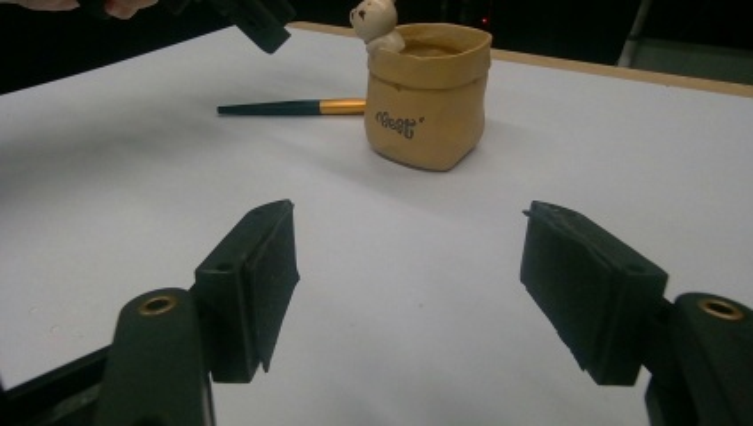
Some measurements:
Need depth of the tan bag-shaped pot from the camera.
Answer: 222 mm
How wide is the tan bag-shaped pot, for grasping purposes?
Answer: 74 mm
